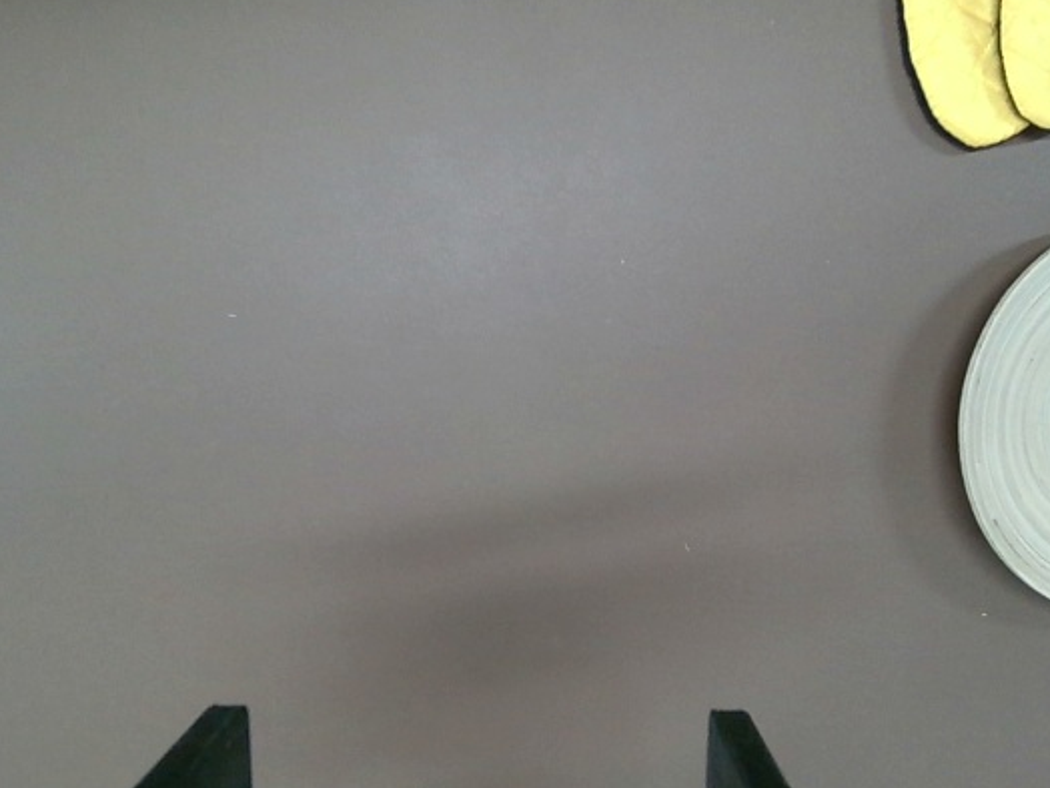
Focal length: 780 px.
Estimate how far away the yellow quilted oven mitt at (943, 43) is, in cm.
50.0
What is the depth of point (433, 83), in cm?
53.0
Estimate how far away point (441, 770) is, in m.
0.595
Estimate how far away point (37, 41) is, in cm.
52.3
